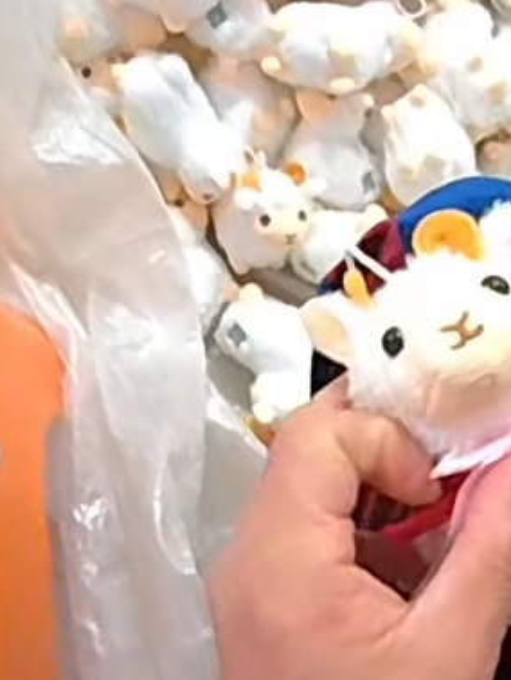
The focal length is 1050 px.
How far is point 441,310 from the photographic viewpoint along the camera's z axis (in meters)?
0.265

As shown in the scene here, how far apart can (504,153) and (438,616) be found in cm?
64.1

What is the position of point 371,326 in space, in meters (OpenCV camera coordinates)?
(0.032, -0.004, 0.287)

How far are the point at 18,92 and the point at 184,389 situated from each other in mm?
219

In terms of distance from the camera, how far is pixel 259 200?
2.562ft

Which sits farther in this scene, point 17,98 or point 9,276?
point 9,276

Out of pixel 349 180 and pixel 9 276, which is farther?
pixel 349 180

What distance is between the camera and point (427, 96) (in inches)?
31.66

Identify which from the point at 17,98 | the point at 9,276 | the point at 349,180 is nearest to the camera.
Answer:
the point at 17,98

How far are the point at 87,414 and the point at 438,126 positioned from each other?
1.118ft

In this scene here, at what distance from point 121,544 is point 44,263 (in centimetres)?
20.4

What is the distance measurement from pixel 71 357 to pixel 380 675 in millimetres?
486

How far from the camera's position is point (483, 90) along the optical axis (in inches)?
30.20

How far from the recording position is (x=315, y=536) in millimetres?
263

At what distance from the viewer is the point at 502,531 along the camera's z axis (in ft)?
0.878

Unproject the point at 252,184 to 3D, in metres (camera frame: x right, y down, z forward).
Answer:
(-0.001, -0.115, 0.779)

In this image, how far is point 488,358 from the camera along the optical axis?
0.852 ft

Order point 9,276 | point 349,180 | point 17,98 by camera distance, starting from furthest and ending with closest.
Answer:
point 349,180 → point 9,276 → point 17,98

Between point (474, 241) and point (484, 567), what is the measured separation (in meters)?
0.088

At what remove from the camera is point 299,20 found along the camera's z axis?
2.538ft

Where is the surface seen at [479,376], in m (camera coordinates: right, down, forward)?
(0.056, 0.009, 0.261)

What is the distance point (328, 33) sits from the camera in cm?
77.2
